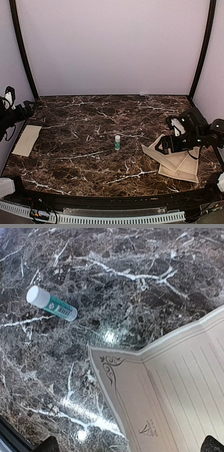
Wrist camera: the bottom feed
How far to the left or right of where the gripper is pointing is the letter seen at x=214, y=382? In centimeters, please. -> 9.9 right
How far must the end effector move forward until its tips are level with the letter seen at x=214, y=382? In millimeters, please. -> 102
